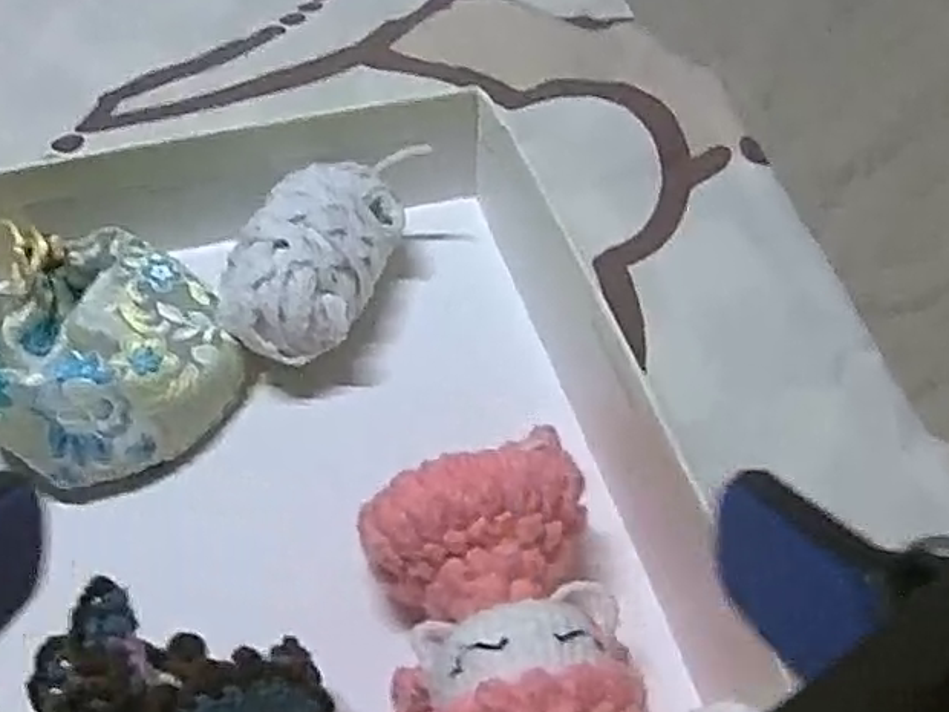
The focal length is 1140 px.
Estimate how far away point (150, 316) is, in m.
0.364
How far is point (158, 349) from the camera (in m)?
0.354
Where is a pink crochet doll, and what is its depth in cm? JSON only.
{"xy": [504, 610], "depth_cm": 26.4}
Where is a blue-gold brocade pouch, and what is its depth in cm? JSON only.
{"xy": [106, 378], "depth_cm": 34.1}
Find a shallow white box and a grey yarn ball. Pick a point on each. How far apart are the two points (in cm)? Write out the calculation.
Shallow white box: at (528, 196), depth ≈ 38.8 cm
Grey yarn ball: at (313, 259), depth ≈ 36.4 cm
Gap across the image ≈ 7.5 cm
Depth gap = 38.8 − 36.4 = 2.4 cm
Total distance = √(gap across the image² + depth gap²) = √(7.5² + 2.4²) = 7.9 cm
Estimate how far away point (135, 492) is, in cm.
34.3
